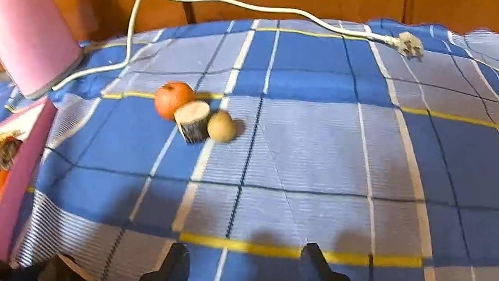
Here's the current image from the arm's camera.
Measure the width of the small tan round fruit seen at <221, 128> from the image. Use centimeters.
2.2cm
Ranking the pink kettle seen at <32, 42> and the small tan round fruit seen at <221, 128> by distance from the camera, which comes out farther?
The pink kettle
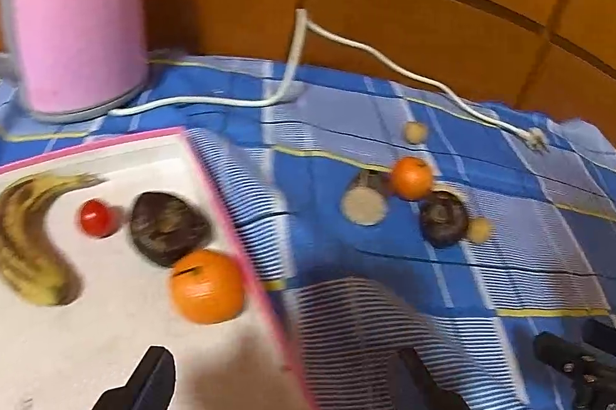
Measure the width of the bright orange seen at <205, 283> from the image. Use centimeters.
3.8cm
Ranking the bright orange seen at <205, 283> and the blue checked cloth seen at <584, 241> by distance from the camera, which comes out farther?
The blue checked cloth
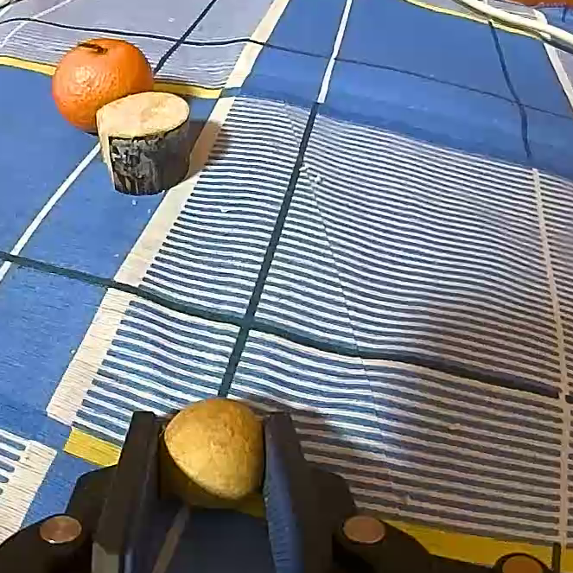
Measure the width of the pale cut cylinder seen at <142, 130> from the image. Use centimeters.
2.9cm
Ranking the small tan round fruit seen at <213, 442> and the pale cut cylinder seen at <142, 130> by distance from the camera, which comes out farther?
The pale cut cylinder
